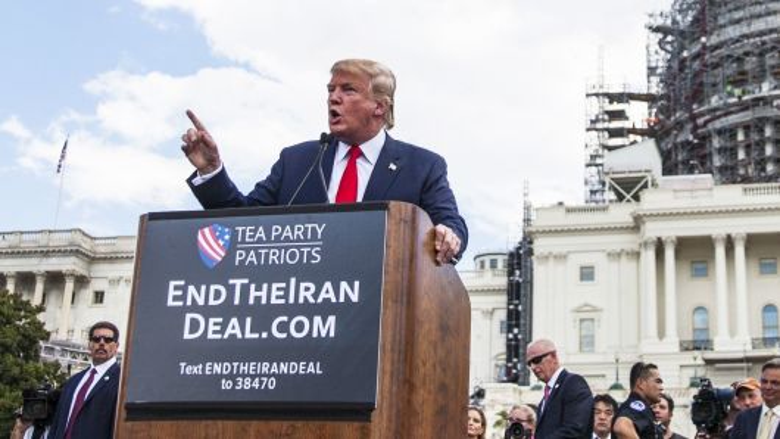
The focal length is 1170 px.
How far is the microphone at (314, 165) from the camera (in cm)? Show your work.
Edge pixels: (326, 132), (290, 205)
Actual span across the line of sight ≈ 28.3 cm
Span in pixels = √((326 - 290)² + (205 - 132)²) = 81 px
Distance from the camera = focal length × actual span / span in pixels = 1170 × 28.3 / 81 = 408.8 cm
